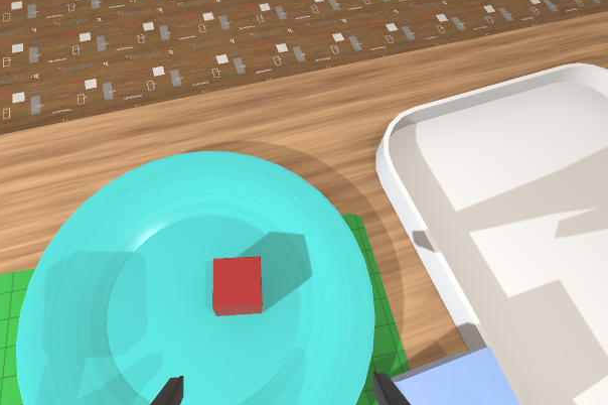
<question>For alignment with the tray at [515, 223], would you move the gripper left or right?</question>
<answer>From what I can see, right.</answer>
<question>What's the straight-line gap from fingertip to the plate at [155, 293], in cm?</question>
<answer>The plate at [155, 293] is 12.8 centimeters away.</answer>
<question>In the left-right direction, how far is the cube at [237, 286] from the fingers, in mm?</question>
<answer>For the cube at [237, 286]: 23 millimeters left.</answer>
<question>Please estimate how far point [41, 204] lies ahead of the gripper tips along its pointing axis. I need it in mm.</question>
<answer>Estimated 134 millimeters.</answer>
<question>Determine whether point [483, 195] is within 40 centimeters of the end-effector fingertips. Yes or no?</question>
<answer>yes</answer>
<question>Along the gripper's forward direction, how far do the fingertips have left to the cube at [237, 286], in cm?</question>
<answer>It's 8.0 centimeters.</answer>
